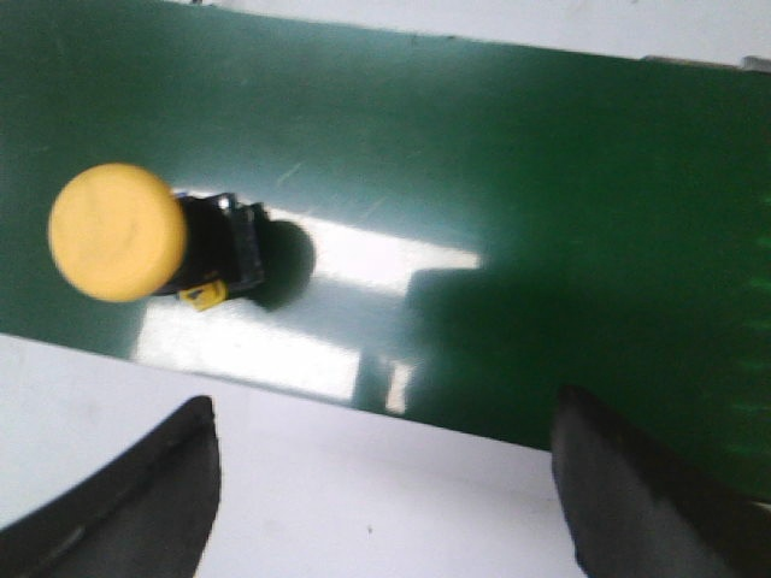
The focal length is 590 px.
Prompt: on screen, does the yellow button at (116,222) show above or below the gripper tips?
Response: Above.

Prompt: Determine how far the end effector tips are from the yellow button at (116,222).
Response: ~9.1 cm.

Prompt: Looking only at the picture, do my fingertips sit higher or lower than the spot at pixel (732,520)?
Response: Higher.

